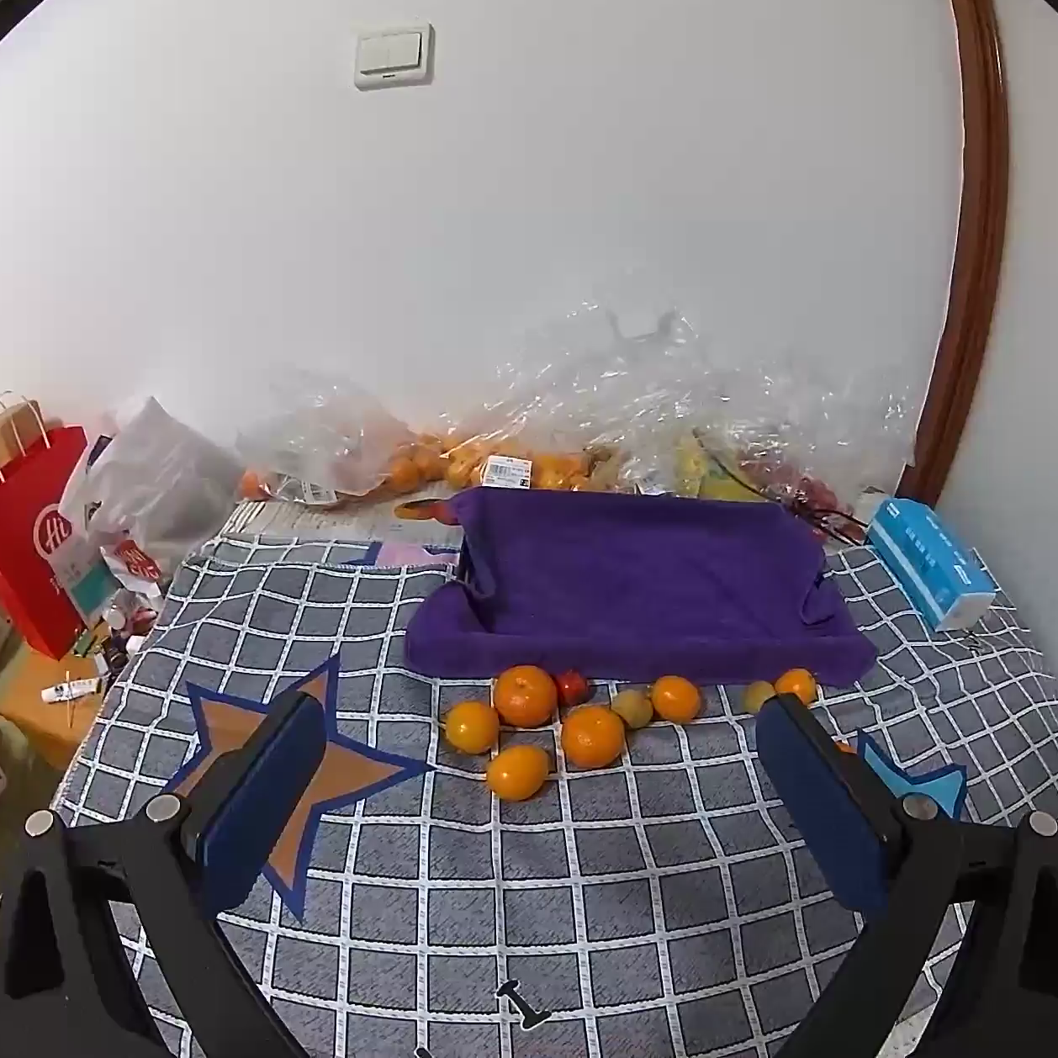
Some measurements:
> Determine whether the small smooth oval orange fruit at pixel 591,729 is narrower than 7cm.
Yes.
> In this picture, how far from the camera is the small smooth oval orange fruit at pixel 591,729 (cm)? Just the number.
30.4
> I want the one farther from the camera, the purple cloth at pixel 600,585 or the grey checked cloth at pixel 652,900.
purple cloth
> Distance between the purple cloth at pixel 600,585 and the small smooth oval orange fruit at pixel 591,729 please
Answer in cm. Just the number.
16.9
